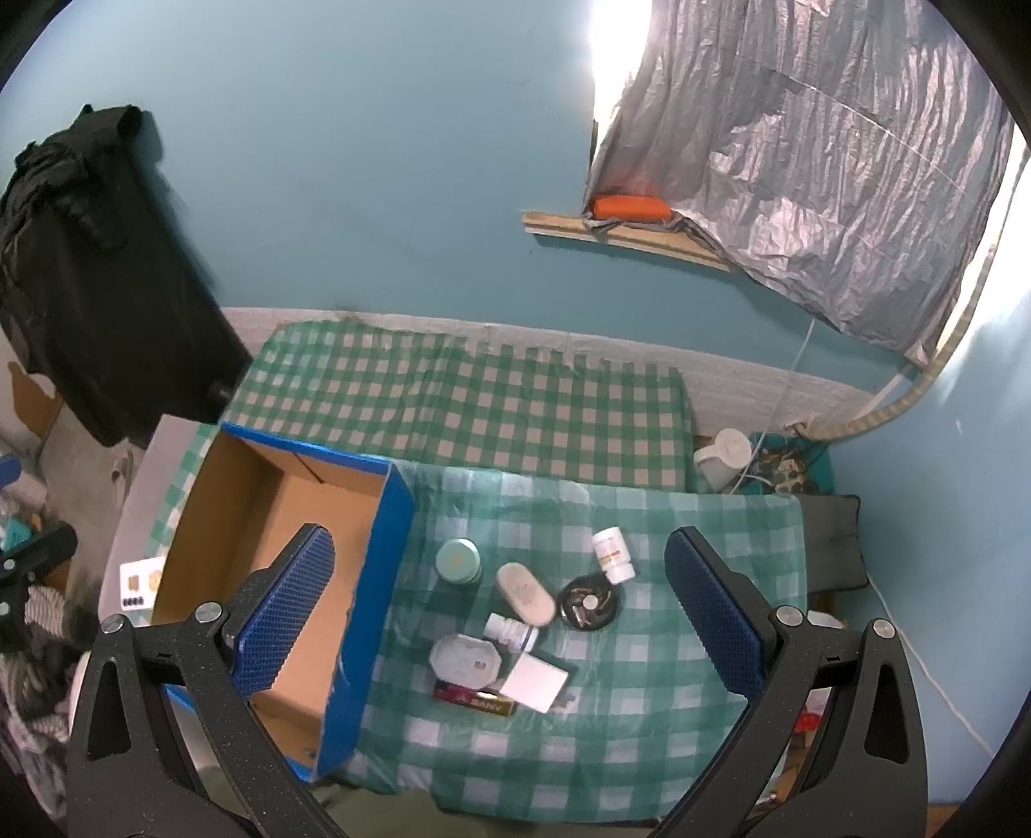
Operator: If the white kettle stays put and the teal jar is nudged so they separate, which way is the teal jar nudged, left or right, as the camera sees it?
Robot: left
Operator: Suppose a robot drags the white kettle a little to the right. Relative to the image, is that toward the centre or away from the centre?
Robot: away from the centre
